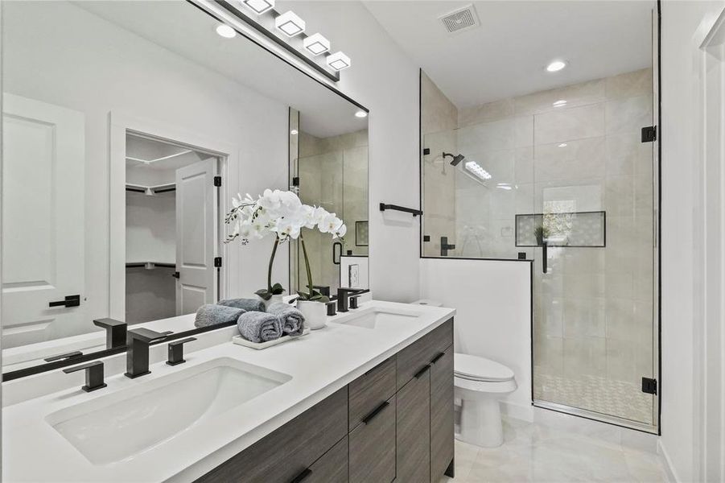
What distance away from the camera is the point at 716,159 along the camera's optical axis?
1313 millimetres

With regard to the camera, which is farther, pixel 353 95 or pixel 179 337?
pixel 353 95

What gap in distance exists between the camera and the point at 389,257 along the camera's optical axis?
241 centimetres

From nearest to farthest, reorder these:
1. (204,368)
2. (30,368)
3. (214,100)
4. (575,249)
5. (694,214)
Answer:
(30,368) → (204,368) → (214,100) → (694,214) → (575,249)

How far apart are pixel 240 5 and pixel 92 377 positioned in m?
1.30

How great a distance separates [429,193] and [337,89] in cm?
127

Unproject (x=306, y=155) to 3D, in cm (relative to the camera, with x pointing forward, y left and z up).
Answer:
(166, 26, 39)

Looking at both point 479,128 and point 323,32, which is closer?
point 323,32

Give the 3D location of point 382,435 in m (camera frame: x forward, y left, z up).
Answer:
(1.16, -0.06, -0.62)

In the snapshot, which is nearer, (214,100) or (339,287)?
(214,100)

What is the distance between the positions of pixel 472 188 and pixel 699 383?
1766mm

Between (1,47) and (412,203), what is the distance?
2390 millimetres

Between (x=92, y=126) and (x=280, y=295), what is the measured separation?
2.68 feet

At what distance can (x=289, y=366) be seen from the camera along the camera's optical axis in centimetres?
101

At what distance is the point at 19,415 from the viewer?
744mm

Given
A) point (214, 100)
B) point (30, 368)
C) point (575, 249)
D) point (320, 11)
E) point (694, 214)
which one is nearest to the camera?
point (30, 368)

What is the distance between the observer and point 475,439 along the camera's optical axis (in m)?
2.14

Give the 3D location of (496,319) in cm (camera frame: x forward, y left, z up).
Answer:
(254, -94, -55)

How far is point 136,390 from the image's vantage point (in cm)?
88

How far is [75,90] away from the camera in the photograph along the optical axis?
0.91 meters

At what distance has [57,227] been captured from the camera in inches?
34.3

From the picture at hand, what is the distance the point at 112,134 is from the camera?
977 millimetres

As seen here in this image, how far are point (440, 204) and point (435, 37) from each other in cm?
119
